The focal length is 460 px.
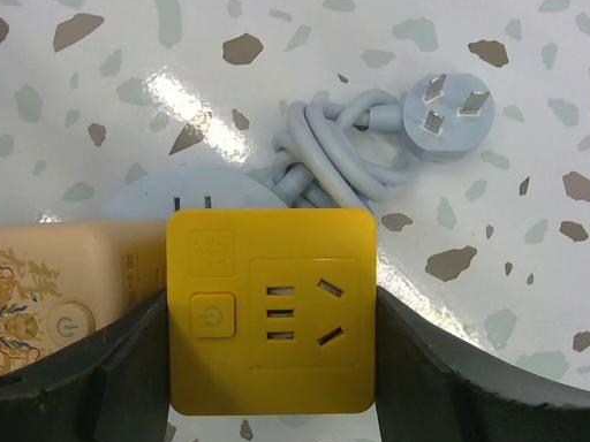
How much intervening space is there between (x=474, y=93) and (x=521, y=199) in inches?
2.14

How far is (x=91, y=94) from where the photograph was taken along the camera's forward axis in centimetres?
21.4

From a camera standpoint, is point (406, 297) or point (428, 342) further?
point (406, 297)

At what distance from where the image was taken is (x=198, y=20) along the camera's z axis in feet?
0.71

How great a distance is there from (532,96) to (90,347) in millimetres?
217

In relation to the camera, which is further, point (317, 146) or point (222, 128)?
point (222, 128)

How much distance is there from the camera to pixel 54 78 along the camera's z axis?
21.4 cm

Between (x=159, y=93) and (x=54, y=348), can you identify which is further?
(x=159, y=93)

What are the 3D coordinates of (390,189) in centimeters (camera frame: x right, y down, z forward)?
(4.4, -1.5, 21.6)

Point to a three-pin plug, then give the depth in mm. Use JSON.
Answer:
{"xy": [449, 116], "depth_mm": 211}

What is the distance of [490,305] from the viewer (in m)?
0.22

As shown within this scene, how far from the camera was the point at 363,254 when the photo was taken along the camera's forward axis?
0.12 meters

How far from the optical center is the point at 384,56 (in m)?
0.22

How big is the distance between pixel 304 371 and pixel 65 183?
155 millimetres

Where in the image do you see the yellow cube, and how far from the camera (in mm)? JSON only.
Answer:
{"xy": [271, 310], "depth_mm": 124}

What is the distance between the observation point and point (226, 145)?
0.21 meters

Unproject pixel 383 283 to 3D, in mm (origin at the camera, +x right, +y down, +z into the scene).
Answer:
(41, 30, 215)

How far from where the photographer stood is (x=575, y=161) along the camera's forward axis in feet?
0.72

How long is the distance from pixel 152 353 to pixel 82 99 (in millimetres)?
152
